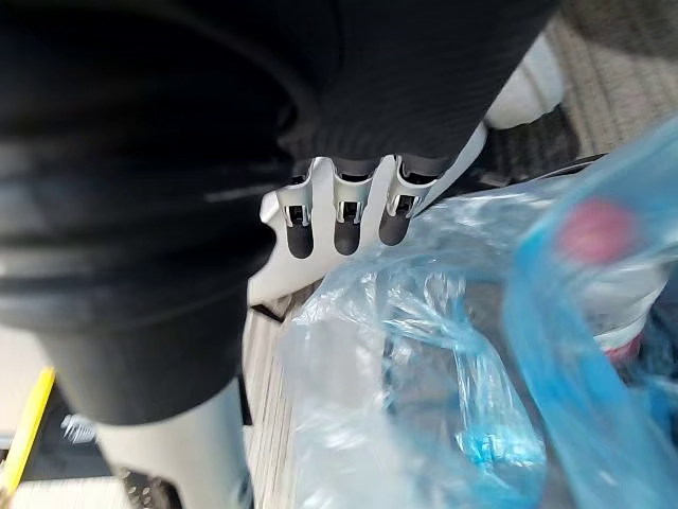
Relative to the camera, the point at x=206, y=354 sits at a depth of 62mm.
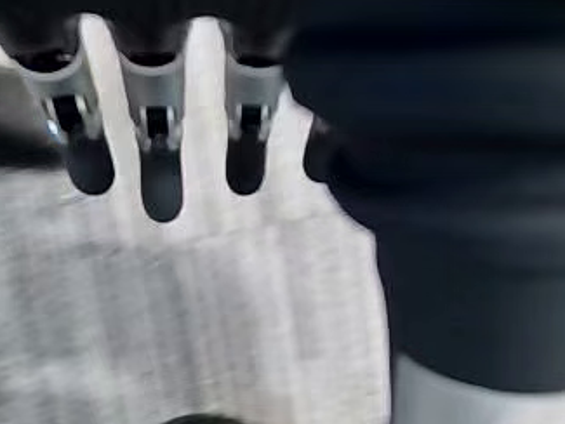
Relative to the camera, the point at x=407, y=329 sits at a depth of 64mm.
